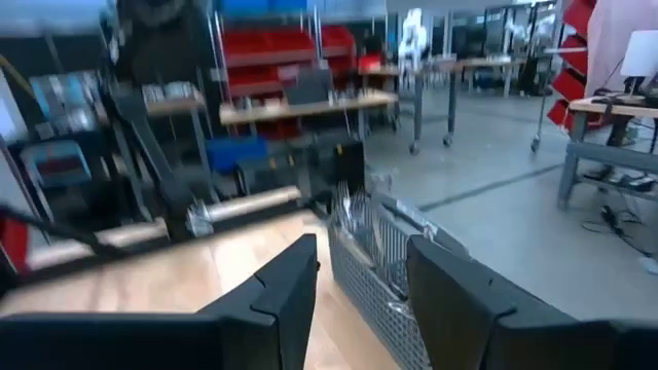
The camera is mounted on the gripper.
Horizontally, the basket located at (375, 272) is offset from the gripper to the right.
Along the tool axis, the basket located at (375, 272) sits beyond the tool tip by 33.5 centimeters.
